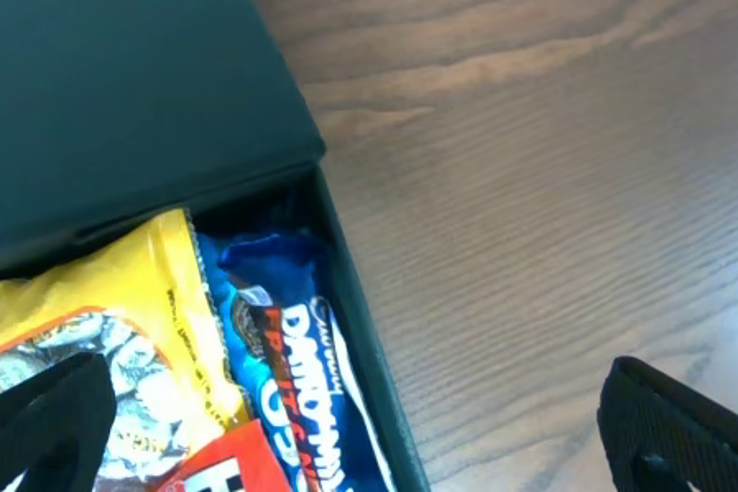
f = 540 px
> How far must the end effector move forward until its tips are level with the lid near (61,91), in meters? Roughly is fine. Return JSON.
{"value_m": 0.10}
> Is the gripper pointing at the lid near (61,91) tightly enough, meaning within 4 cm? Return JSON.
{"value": false}
